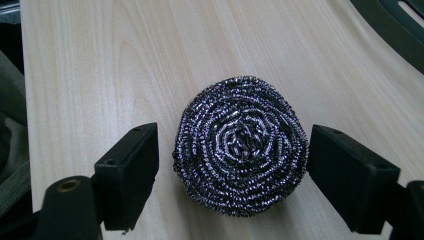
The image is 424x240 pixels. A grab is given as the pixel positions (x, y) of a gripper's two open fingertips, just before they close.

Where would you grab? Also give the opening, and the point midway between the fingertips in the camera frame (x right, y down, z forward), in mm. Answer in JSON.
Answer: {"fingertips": [[167, 121], [313, 186]], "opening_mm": 84, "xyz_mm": [14, 18, 117]}

